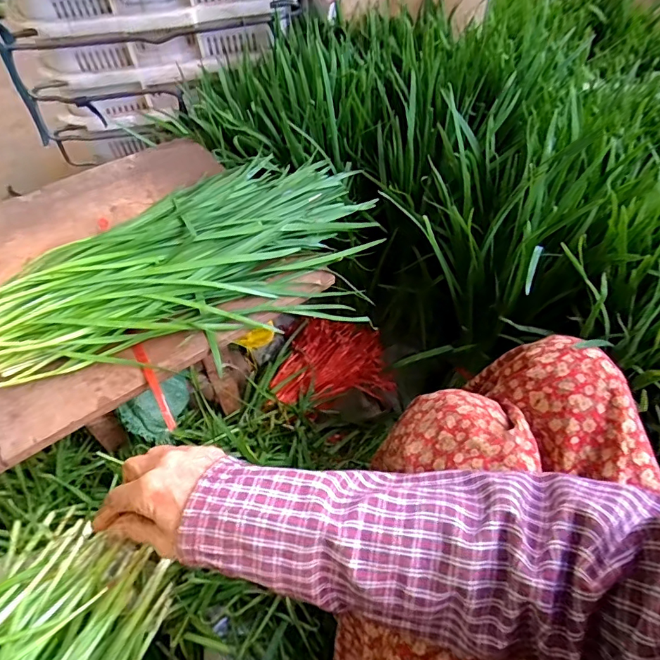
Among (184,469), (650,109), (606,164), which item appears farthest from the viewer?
(650,109)

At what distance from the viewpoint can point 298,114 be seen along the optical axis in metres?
0.738

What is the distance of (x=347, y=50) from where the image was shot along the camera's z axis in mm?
736

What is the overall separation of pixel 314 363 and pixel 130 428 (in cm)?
34.6

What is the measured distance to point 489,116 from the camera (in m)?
0.667

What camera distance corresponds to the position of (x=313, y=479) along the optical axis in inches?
12.50

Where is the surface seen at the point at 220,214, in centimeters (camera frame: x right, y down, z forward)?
(-13.5, -14.2, 56.5)

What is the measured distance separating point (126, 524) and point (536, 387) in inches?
14.16

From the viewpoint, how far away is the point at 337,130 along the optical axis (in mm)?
736

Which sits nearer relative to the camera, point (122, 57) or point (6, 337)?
point (6, 337)

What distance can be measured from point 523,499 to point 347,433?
0.505m

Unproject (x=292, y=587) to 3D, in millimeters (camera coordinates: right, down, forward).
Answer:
(-25, 169, 300)

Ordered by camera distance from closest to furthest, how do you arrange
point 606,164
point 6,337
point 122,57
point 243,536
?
point 243,536 < point 6,337 < point 606,164 < point 122,57

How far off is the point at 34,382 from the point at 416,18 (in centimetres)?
79.7

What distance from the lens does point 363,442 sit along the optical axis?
2.479 ft

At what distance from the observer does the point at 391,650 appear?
36.9 cm

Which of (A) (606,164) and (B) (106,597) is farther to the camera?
(A) (606,164)

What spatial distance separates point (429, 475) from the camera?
0.355 m

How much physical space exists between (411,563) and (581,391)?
0.732ft

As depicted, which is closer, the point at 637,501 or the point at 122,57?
the point at 637,501

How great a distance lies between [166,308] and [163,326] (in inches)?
1.04

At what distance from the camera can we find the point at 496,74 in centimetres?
65.0

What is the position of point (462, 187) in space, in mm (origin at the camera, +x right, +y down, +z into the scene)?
(186, -200, 645)
